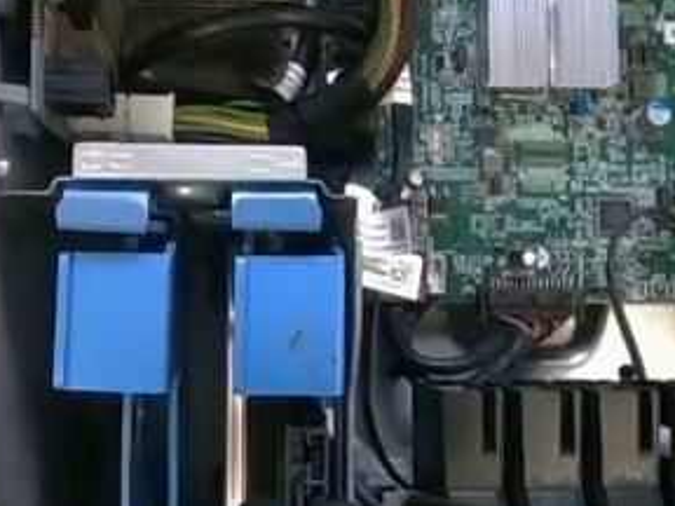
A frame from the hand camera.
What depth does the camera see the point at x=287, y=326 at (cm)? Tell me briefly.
17.6 centimeters.
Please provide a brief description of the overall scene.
The photo shows the interior of an electronic device, apparently a computer or server, viewed from close range. Two plastic pieces with tabs sit in a metal and black frame on the left, while a circuit board with a finned heatsink occupies the upper right. Several cables run between these areas.
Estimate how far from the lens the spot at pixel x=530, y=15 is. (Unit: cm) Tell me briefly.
31.8 centimeters.
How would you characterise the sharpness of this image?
Somewhat soft and blurry
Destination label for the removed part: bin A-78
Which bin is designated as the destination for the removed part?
The removed part should go to bin A-78.
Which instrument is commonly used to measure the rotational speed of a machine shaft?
A tachometer
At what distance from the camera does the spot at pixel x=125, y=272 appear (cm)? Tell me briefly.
17.2 centimeters from the camera.
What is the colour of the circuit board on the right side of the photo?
The circuit board is green.
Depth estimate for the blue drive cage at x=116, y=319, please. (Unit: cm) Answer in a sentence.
It's about 17.1 centimeters away.
